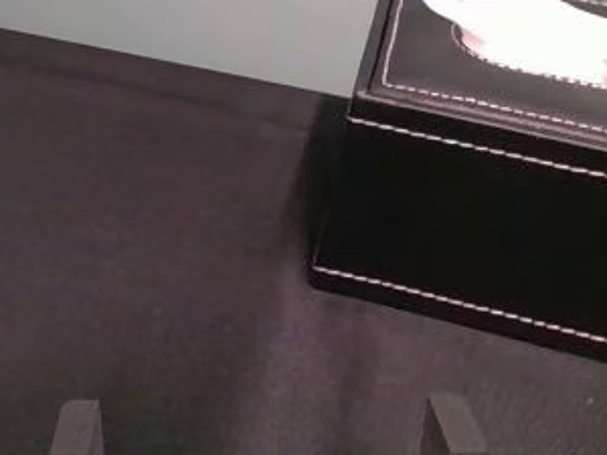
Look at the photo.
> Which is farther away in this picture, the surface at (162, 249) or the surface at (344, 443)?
the surface at (162, 249)
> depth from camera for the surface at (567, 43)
31.2 centimetres
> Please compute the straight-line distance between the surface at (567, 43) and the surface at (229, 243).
15.7 centimetres
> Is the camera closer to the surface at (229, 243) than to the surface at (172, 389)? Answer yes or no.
no
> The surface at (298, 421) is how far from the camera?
28.6 centimetres
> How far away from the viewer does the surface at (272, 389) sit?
29.4 centimetres
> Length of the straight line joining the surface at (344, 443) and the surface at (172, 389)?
6.3 centimetres
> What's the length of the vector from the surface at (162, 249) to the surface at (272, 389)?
8.1 centimetres
